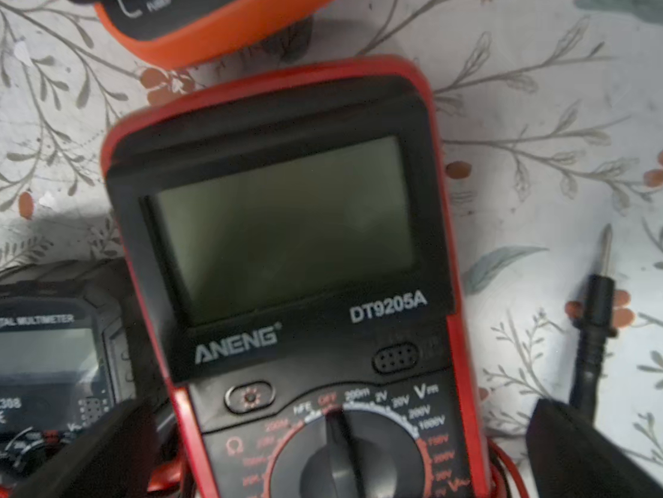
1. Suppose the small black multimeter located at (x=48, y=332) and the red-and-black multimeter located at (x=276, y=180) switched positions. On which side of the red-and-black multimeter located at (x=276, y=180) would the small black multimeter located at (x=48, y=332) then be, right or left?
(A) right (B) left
A
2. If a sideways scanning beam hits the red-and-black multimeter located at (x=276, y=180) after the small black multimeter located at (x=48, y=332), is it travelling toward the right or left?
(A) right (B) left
A
